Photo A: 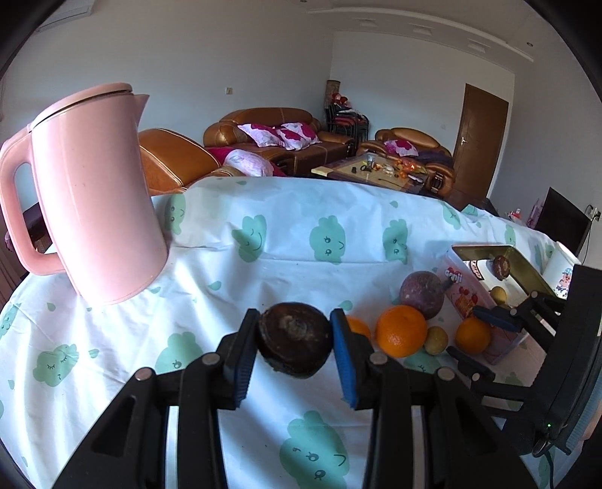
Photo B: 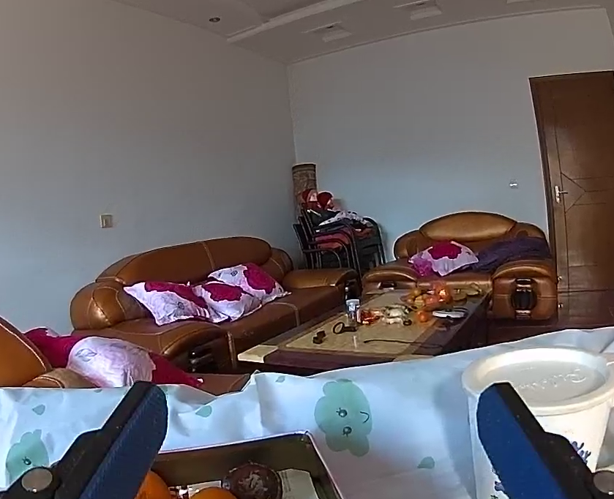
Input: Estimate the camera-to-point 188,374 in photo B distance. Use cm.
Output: 161.5 cm
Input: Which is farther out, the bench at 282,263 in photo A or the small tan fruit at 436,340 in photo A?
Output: the bench
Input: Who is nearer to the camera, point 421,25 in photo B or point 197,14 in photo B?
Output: point 197,14 in photo B
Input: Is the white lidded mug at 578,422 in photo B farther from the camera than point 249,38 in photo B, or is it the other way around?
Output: point 249,38 in photo B
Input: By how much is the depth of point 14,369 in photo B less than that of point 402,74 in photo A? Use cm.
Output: 173.5 cm
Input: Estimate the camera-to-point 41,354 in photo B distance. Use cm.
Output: 116.3 cm
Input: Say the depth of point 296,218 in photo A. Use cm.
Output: 28.0 cm
